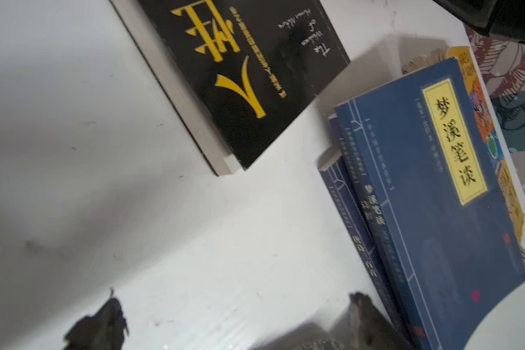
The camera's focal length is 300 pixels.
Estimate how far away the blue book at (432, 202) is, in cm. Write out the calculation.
Physical size: about 18.2 cm
Opposite edges: (392, 82), (475, 327)
Size in pixels = sqrt((475 - 392)^2 + (327 - 82)^2) = 259 px
Depth = focal length * physical size / size in pixels = 300 * 18.2 / 259 = 21.1 cm
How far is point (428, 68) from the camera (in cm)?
24.3
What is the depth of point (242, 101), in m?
0.164
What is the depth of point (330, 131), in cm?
23.2
